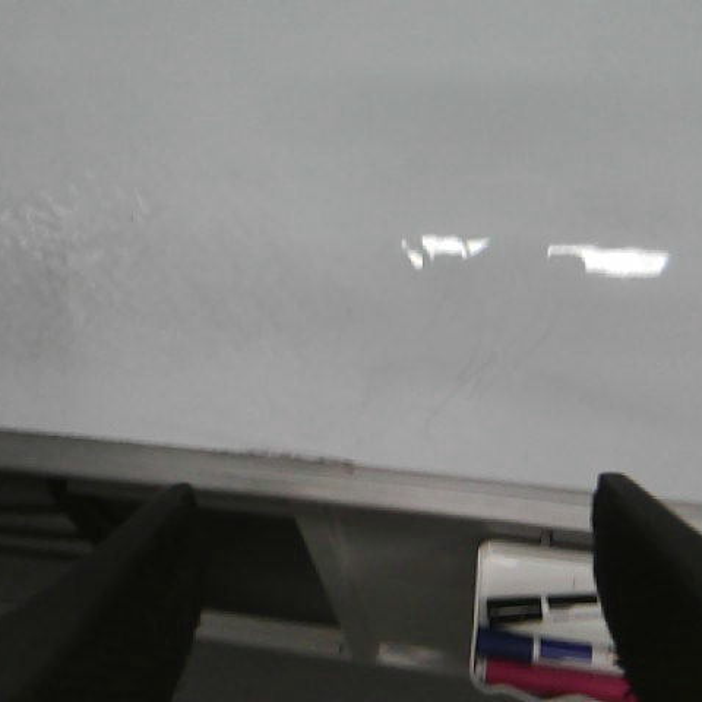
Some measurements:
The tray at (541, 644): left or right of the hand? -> Right
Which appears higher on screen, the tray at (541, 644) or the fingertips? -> The fingertips
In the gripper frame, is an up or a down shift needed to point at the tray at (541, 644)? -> Down
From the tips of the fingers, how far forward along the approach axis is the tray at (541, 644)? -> Roughly 0.220 m
